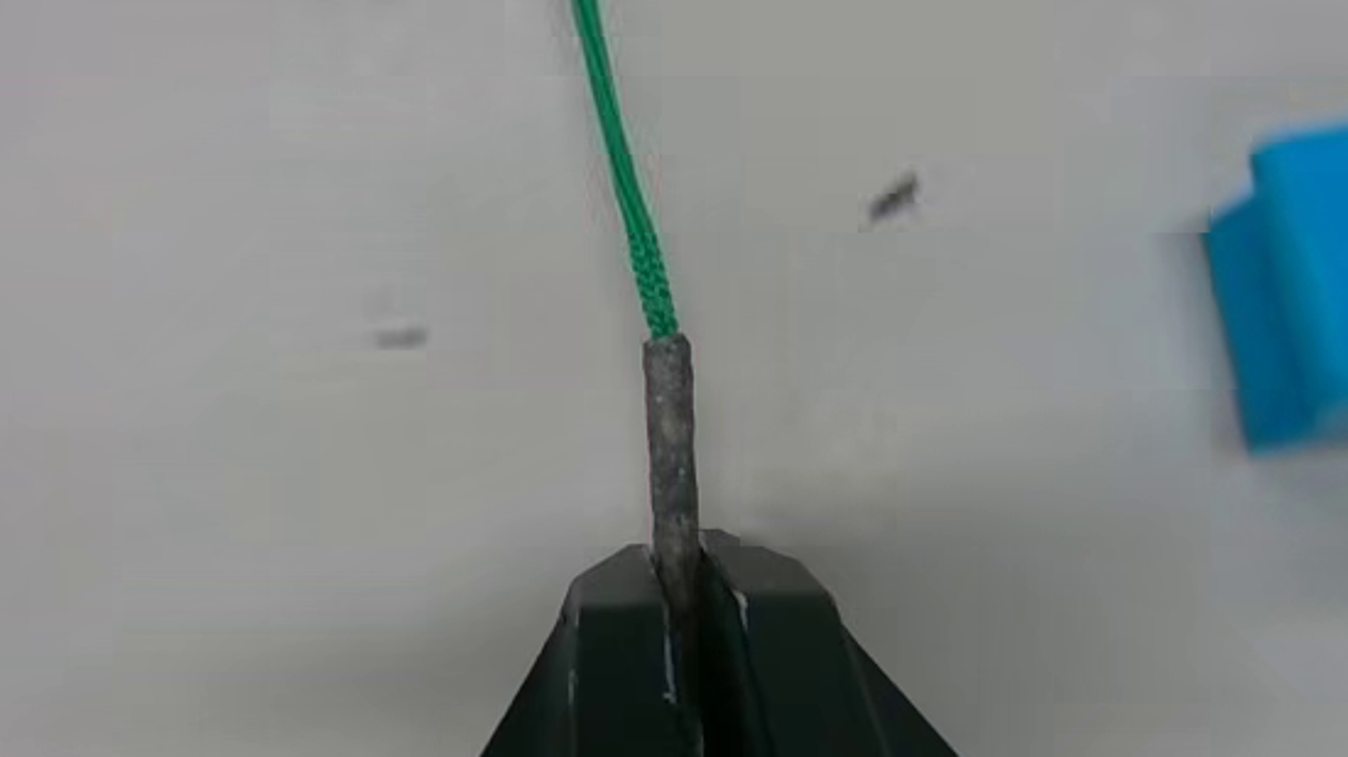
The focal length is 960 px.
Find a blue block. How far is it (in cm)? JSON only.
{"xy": [1287, 251], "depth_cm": 9.1}
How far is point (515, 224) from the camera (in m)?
0.113
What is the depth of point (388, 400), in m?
0.111
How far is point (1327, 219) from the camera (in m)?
0.090
